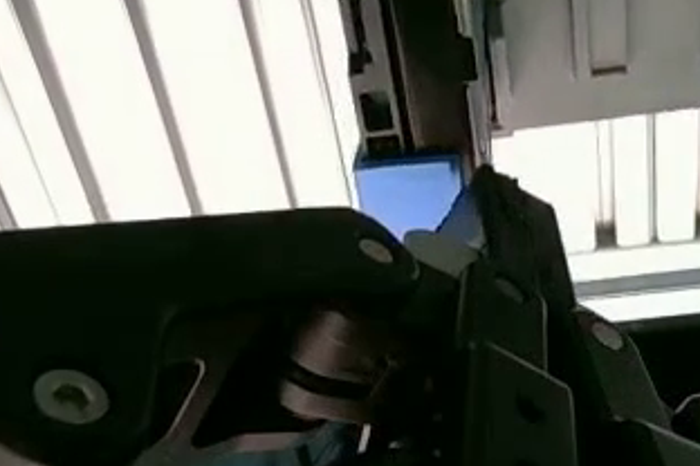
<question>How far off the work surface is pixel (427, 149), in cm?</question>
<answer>15.3 centimeters.</answer>
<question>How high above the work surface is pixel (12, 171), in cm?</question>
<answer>0.0 centimeters.</answer>
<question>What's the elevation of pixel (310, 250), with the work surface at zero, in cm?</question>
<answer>22.1 centimeters.</answer>
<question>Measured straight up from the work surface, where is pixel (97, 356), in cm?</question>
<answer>25.1 centimeters.</answer>
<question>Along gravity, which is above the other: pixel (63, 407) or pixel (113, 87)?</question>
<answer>Pixel (63, 407).</answer>
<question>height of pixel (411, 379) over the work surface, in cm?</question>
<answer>22.6 centimeters.</answer>
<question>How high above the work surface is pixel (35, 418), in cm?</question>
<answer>26.0 centimeters.</answer>
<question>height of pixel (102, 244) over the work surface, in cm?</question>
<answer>23.5 centimeters.</answer>
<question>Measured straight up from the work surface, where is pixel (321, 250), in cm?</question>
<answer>22.1 centimeters.</answer>
